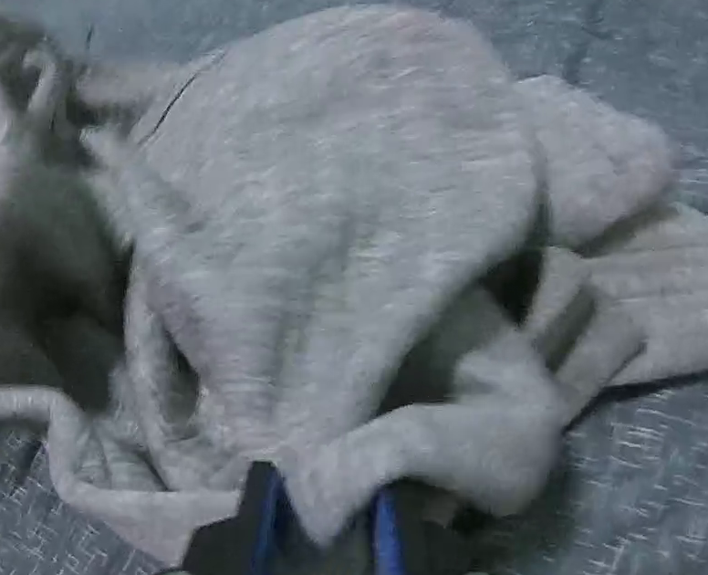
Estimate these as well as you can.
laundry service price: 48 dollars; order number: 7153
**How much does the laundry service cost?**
The laundry service costs 48 dollars.

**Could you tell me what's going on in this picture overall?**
A pale grey piece of fabric, possibly a garment, lies in a crumpled heap on a bluish surface with a light pattern. A dark gripper with blue inner faces reaches in from the bottom edge, right by a fold of the cloth. The picture is rather blurry, as if something was moving.

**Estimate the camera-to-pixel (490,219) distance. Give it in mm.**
about 175 mm

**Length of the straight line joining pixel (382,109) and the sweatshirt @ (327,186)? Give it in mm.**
about 49 mm

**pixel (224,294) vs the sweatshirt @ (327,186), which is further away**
the sweatshirt @ (327,186)

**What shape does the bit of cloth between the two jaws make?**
It hangs down in a rough point, like a V.

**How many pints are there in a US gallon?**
8 pints

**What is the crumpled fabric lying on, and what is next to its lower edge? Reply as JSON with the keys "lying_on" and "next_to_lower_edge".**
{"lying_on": "blue-grey patterned surface", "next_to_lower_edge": "gripper jaws"}

